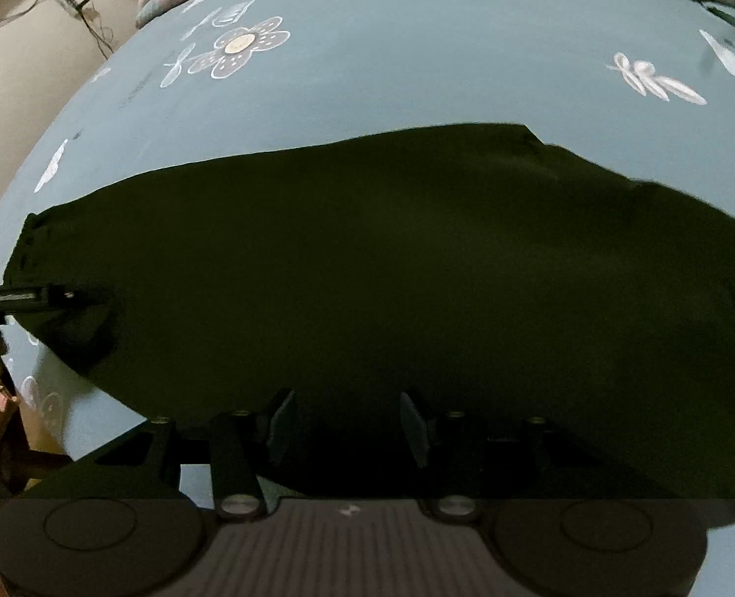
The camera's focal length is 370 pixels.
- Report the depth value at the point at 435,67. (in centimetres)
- 29.7 cm.
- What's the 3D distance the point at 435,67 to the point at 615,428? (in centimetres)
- 32.8 cm.
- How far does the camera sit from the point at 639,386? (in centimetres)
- 14.0 cm.
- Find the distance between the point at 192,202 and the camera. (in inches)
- 11.0 in.
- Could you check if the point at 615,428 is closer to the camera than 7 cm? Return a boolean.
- False
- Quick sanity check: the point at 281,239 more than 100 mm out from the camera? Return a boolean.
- True
